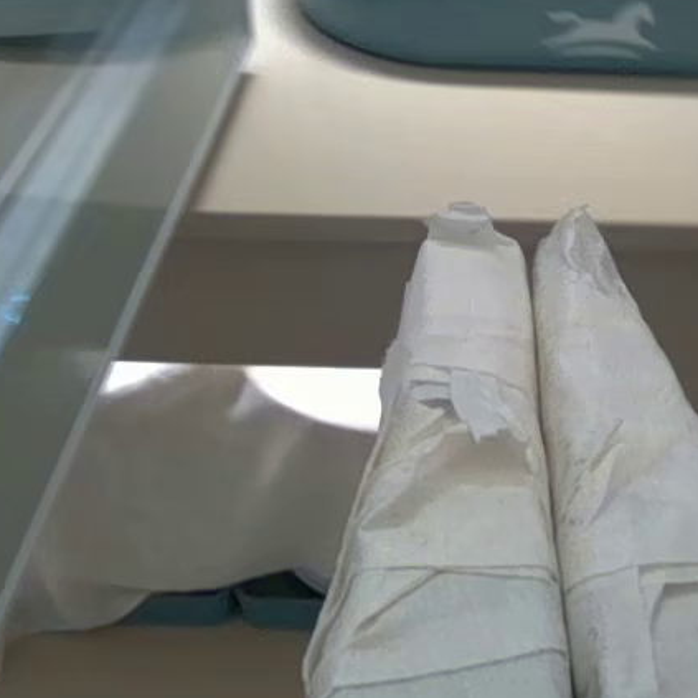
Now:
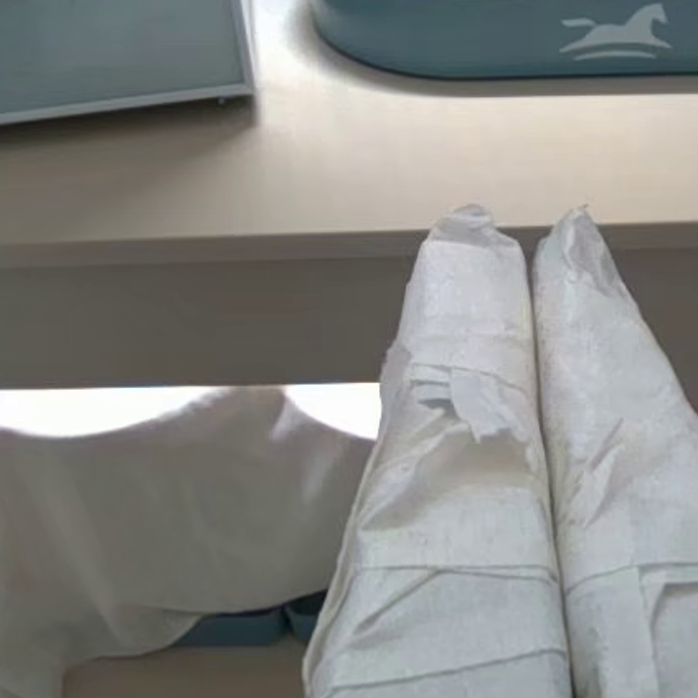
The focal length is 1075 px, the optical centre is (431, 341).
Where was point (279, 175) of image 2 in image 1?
[257, 153]
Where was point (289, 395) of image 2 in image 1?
[251, 375]
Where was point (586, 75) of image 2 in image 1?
[569, 70]
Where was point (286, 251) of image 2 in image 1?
[259, 231]
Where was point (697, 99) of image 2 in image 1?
[678, 102]
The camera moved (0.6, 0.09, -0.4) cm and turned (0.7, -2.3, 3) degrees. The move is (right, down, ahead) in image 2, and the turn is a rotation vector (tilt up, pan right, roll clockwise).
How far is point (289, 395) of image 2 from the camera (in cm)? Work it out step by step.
Same point in image 1: (251, 375)
Lens distortion: small
Without the rotation = (251, 375) rotated by (-0.7, 2.3, -3) degrees = (297, 396)
Parallax in x = 297 - 289 = 8 px, too small to triangulate
Depth by eye ~ 74.2 cm
